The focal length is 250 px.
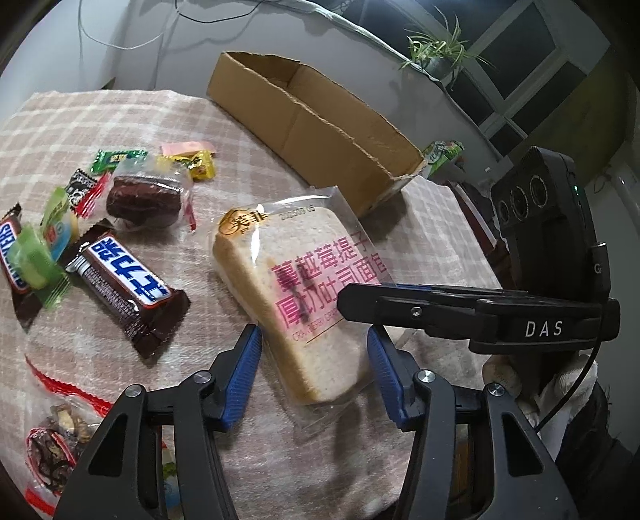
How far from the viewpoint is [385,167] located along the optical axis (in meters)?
0.32

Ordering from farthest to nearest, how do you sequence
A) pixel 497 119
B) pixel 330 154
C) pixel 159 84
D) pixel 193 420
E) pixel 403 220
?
pixel 497 119, pixel 159 84, pixel 403 220, pixel 330 154, pixel 193 420

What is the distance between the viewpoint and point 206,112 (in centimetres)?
21.2

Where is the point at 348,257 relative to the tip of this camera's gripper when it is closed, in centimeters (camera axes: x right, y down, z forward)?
(1.8, -3.9, 0.7)

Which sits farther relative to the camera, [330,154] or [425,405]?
[330,154]

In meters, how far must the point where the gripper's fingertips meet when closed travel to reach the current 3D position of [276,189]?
0.13

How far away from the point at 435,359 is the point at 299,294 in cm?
15.7

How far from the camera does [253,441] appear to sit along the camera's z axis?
0.10 m

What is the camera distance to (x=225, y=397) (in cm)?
6.7

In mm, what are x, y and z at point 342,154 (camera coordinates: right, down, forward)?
(22, -91, 186)

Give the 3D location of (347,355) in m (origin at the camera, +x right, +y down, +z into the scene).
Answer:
(0.015, 0.044, 0.114)

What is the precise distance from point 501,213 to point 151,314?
0.23m

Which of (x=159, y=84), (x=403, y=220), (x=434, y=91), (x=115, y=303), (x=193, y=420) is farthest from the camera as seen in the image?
(x=434, y=91)

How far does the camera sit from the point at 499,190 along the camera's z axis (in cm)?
13.8

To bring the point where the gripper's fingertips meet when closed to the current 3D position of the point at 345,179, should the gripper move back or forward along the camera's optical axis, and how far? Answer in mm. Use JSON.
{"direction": "forward", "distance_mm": 67}

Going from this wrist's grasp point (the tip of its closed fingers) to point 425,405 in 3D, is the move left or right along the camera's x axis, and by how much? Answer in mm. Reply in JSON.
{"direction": "right", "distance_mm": 35}

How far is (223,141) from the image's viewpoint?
0.20 meters

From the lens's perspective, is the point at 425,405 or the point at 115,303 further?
the point at 115,303

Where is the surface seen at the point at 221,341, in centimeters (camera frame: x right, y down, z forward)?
(-5.0, 4.0, 12.0)

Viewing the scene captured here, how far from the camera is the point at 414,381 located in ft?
0.24

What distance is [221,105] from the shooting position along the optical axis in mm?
227

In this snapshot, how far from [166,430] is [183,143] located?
0.691ft

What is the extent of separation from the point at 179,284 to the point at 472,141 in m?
1.18

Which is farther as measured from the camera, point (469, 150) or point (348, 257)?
point (469, 150)

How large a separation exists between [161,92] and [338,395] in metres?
0.34

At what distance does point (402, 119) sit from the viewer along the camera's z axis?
71.6 cm

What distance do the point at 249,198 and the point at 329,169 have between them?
73 mm
